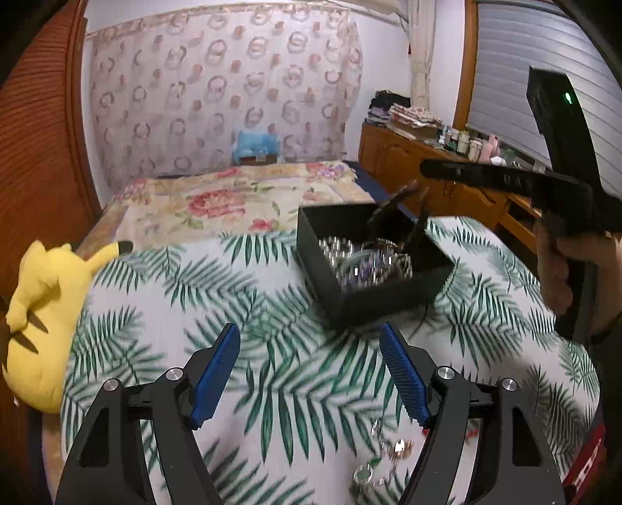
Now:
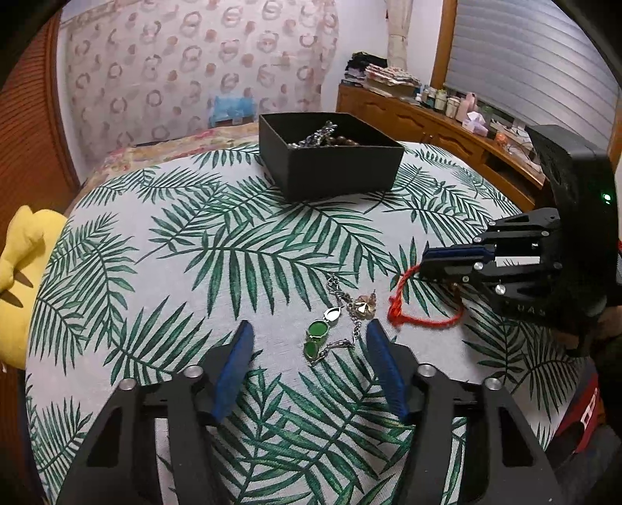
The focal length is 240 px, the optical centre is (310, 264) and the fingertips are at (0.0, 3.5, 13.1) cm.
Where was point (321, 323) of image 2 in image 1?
[365, 471]
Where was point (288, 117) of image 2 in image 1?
[326, 208]
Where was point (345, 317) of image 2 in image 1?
[385, 460]
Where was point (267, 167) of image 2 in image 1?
[307, 271]
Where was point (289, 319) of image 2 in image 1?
[337, 465]
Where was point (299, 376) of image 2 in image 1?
out of view
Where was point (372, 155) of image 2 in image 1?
[424, 280]
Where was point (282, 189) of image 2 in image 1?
[327, 310]
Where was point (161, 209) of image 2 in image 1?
[194, 322]
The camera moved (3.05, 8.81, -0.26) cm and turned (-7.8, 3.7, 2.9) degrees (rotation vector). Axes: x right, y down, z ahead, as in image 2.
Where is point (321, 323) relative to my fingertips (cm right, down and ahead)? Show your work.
Same point in image 1: (365, 471)
Lens distortion: too large to triangulate
Estimated depth ≈ 14.0 cm
Right of the camera = (x - centre x) × depth / focal length = (321 - 310) × 14.0 / 240 = 0.6 cm
Down from the camera = (y - centre y) × depth / focal length = (323 - 264) × 14.0 / 240 = 3.4 cm
From the fingertips = (right, down, depth) - fingertips = (0.6, 3.4, 14.0) - (0.0, 3.5, 13.1) = (0.6, -0.1, 0.9) cm
Between the fingers? maybe
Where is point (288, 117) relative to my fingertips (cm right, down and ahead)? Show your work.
Same point in image 1: (326, 208)
Lens distortion: too large to triangulate
Estimated depth ≈ 26.4 cm
Right of the camera ≈ -2.8 cm
Down from the camera ≈ -18.8 cm
From the fingertips = (right, down, depth) - fingertips = (-2.8, -18.8, 26.4) - (0.0, 3.5, 13.1) = (-2.8, -22.3, 13.3) cm
Between the fingers? no
